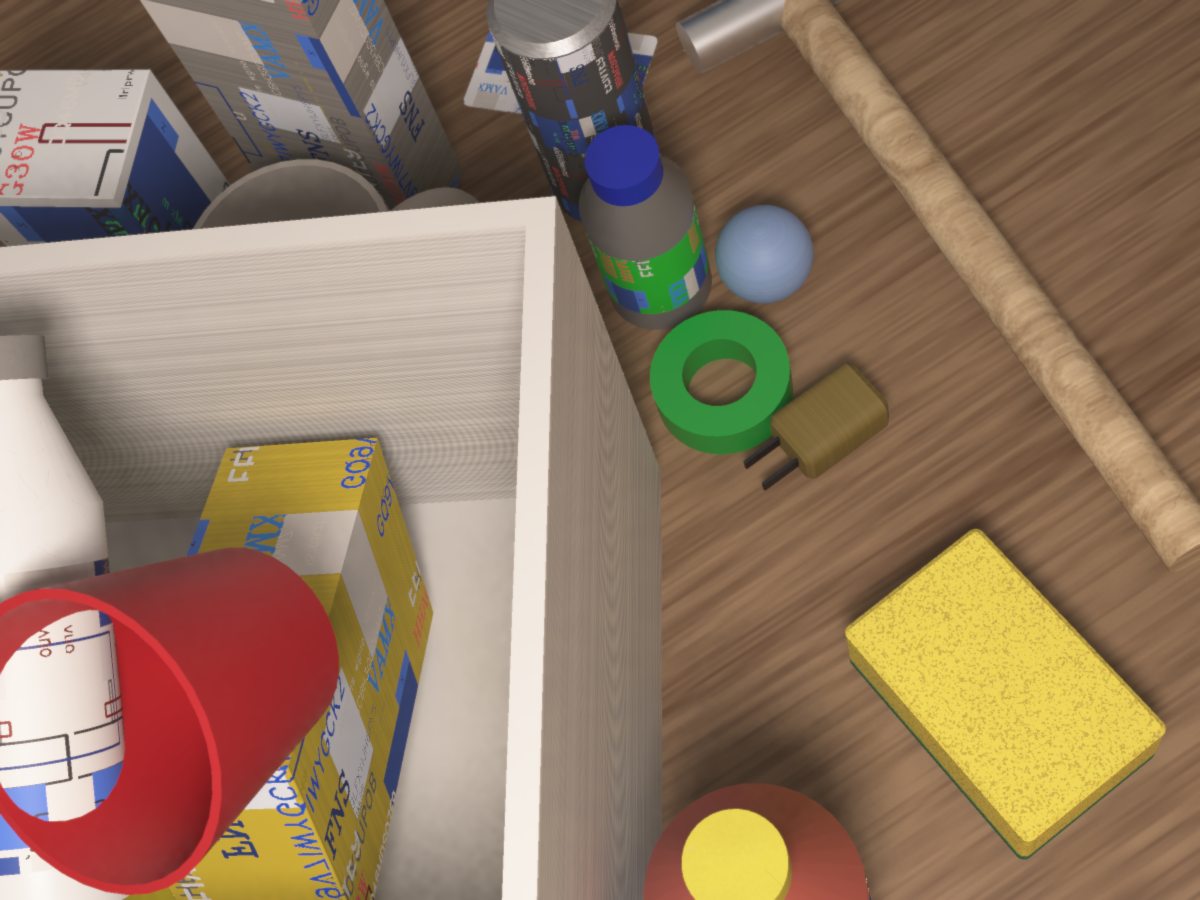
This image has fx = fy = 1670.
### Kindly provide the distance between the sponge located at (1003, 693) and the can located at (568, 80). Use a full sentence.
As the crow flies, the sponge located at (1003, 693) to the can located at (568, 80) is 29.3 cm.

### The charger located at (825, 424) and the spot at (614, 301): distance? Use a full sentence.
The segment joining the charger located at (825, 424) and the spot at (614, 301) has a length of 11.7 cm.

### I'd like the distance from the camera to the spot at (207, 140). Use a full sentence.
The camera is separated from the spot at (207, 140) by 84.0 cm.

### Compute the depth of the can located at (568, 80) in camera coordinates. Tell me briefly.
The depth of the can located at (568, 80) is 67.2 cm.

